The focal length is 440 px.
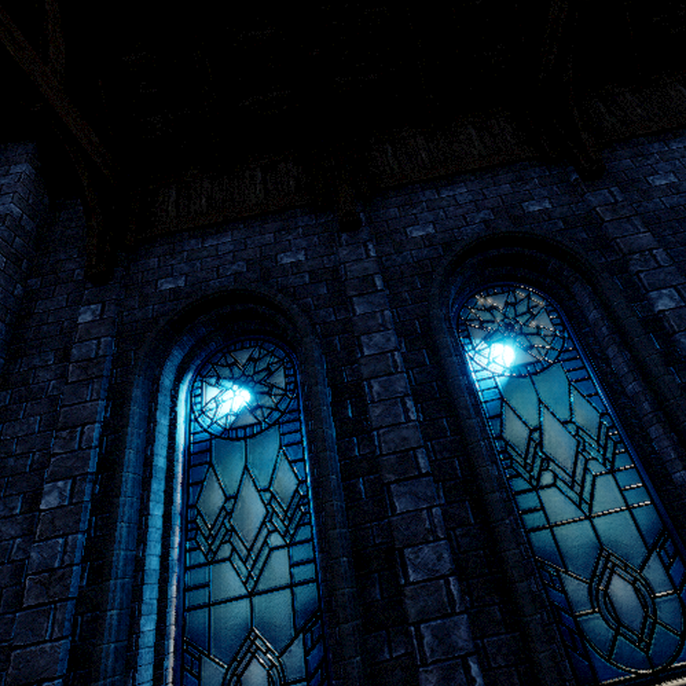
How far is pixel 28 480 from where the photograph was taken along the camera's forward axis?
4428 millimetres

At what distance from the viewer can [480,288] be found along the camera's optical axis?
5054 millimetres

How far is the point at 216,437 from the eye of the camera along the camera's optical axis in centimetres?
474

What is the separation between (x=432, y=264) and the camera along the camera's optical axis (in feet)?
15.9

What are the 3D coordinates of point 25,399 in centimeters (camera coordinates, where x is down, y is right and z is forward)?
(55, -324, 485)

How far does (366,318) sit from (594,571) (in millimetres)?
2974

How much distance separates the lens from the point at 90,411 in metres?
4.58

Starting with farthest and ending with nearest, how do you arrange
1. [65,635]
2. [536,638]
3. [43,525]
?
1. [43,525]
2. [65,635]
3. [536,638]

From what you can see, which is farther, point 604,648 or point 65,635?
point 65,635

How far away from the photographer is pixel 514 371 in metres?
4.52

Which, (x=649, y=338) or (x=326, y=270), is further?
(x=326, y=270)

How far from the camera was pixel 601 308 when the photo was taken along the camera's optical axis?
4201 millimetres

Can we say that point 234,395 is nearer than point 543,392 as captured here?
No

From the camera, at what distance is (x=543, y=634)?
9.88ft

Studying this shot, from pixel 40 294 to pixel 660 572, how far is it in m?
6.94

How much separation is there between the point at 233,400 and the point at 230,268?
1547 mm

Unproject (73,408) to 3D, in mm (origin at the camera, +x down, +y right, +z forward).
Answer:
(627, -2639, 4630)

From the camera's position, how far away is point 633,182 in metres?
4.94

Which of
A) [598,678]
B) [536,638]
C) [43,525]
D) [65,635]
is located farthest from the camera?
[43,525]

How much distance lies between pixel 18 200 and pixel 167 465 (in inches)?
157

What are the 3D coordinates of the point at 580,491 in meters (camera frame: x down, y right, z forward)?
(1.33, 2.15, 3.92)

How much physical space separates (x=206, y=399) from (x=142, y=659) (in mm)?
2213

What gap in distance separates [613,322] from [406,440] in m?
2.32
